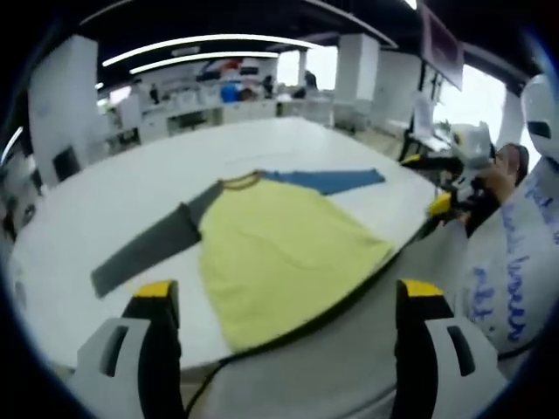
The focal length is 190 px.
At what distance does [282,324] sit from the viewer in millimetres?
238

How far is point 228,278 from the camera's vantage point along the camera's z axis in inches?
11.64

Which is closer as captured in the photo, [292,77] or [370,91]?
[370,91]

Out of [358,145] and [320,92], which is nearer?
[358,145]

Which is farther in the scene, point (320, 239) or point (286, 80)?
point (286, 80)

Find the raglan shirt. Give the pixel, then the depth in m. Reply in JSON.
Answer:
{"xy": [279, 253], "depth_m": 0.351}

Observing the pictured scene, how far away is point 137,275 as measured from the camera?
0.26 m

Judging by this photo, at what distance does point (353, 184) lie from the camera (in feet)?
1.88

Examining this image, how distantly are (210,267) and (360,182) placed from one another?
1.680 ft

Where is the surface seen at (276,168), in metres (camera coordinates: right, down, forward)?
(-0.033, -0.123, 0.628)

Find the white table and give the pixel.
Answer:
(105, 218)

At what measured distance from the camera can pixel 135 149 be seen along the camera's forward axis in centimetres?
81.5

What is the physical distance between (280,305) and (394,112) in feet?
17.14

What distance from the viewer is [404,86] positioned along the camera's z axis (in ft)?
10.62

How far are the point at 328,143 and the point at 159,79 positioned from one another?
6.63m

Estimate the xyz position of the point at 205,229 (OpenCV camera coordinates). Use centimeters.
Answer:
(-17.2, 5.2, 37.1)

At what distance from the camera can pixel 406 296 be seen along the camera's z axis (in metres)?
0.08

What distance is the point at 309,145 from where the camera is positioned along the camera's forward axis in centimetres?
84.5

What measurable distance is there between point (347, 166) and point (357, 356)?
634mm
